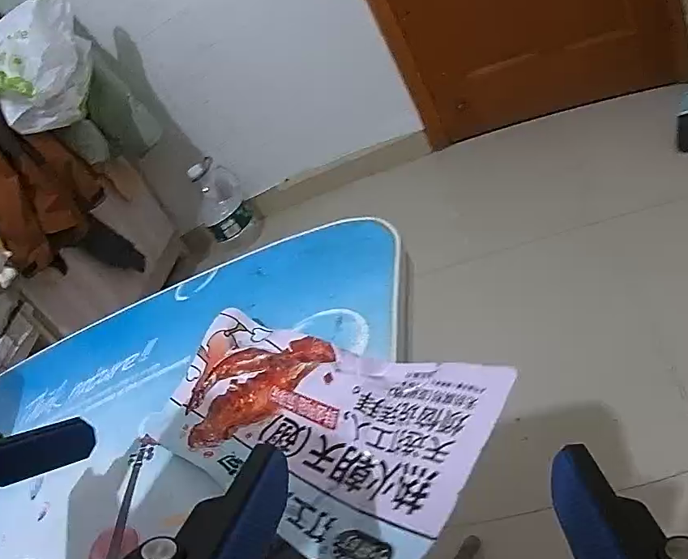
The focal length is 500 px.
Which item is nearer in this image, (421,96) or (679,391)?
(679,391)

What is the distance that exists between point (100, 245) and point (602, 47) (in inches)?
62.57

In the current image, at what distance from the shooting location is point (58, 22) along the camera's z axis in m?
1.014

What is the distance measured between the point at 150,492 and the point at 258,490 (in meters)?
0.113

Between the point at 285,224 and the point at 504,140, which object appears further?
the point at 285,224

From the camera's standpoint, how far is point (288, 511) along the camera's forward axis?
137 mm

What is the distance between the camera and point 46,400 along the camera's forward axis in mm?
305

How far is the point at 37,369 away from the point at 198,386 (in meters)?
0.256

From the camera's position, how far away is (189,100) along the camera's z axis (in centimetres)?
150.5

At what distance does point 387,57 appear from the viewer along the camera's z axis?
1360mm

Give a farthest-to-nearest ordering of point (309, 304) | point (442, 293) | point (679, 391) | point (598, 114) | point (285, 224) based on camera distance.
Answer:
point (285, 224)
point (598, 114)
point (442, 293)
point (679, 391)
point (309, 304)

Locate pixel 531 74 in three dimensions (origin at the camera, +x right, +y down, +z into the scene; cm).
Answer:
(53.1, -62.2, 130.8)

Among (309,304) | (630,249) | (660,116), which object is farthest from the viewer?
(660,116)

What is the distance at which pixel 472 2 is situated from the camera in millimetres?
1204

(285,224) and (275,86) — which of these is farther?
(285,224)

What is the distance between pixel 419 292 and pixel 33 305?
99.3 cm

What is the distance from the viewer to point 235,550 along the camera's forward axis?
80 millimetres

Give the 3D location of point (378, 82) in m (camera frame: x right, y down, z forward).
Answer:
(0.090, -0.598, 1.418)

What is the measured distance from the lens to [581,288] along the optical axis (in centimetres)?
85.0

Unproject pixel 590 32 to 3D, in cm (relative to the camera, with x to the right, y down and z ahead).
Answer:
(68.2, -74.1, 118.8)

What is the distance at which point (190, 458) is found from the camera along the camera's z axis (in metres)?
0.177

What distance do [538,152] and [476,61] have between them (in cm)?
33.1

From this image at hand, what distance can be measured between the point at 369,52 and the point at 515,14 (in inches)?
17.17
